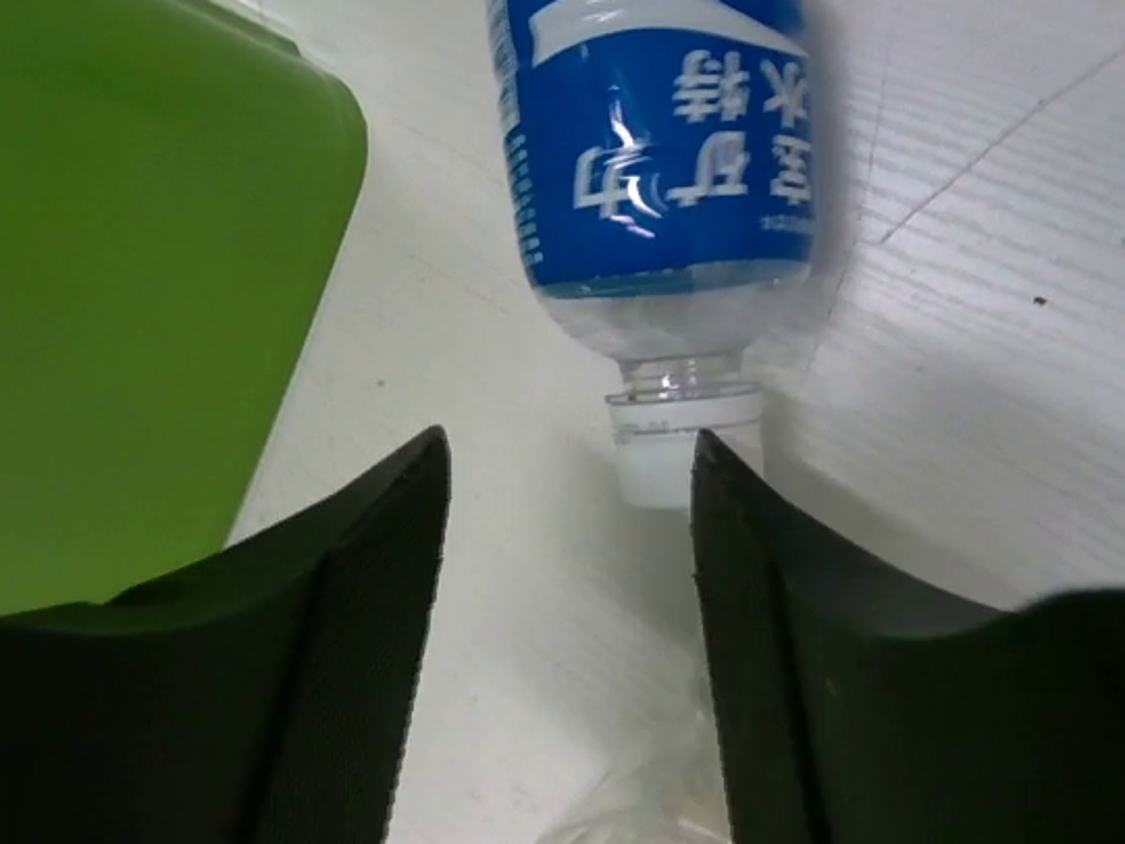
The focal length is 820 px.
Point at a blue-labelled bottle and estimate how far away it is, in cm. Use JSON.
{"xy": [647, 28], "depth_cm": 14.3}
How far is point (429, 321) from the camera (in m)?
0.24
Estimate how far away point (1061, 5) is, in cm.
16.8
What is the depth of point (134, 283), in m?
0.20
